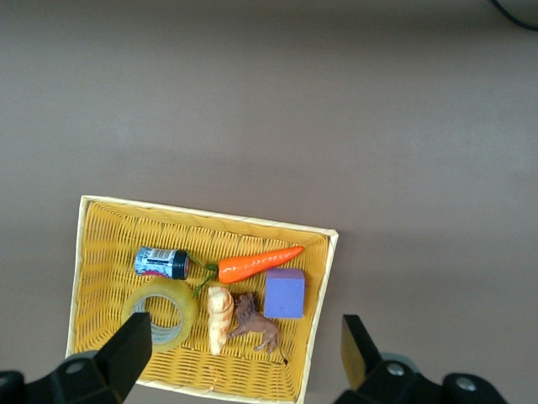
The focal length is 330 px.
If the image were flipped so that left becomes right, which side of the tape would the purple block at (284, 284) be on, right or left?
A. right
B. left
B
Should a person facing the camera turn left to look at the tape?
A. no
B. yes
A
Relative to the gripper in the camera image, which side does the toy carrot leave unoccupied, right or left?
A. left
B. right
B
